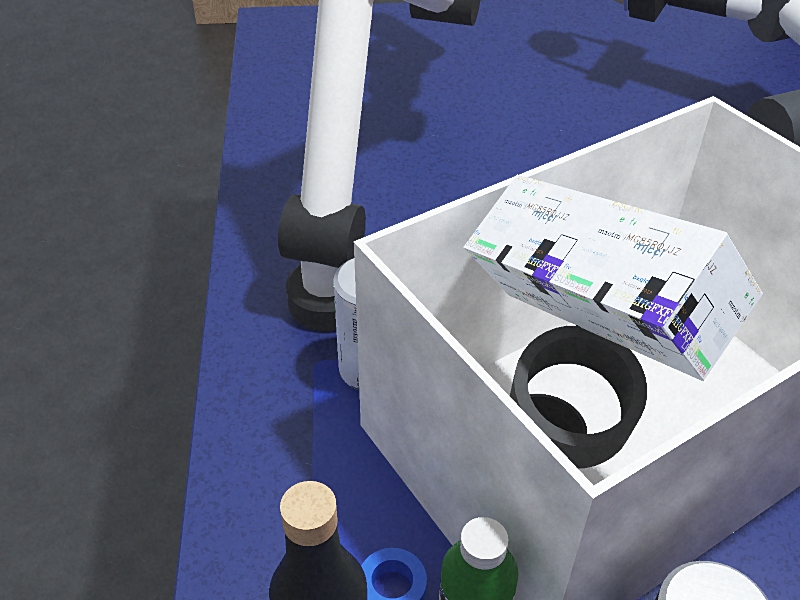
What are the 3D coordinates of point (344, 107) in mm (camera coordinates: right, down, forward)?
(-50, -173, 775)

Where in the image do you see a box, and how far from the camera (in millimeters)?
[618,272], 559 millimeters

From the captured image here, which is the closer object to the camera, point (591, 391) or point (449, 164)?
point (591, 391)

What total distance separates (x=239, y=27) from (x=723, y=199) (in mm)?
831

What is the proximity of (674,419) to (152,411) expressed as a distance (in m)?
1.207

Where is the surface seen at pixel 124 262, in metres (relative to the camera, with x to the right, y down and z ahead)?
(-0.655, -0.089, 2.052)

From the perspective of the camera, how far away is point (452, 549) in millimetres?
581

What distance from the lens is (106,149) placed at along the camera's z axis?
2385mm

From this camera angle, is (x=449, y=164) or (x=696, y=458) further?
(x=449, y=164)

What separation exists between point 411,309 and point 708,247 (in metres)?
0.196

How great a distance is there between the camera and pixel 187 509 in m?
0.725

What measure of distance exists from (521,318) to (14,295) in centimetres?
151.9

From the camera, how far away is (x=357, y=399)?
810 mm

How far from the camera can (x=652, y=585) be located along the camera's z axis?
67.0cm

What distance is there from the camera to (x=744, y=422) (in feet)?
1.804

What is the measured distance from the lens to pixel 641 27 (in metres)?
1.350

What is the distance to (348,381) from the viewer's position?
2.668ft

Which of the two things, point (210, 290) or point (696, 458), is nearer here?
point (696, 458)
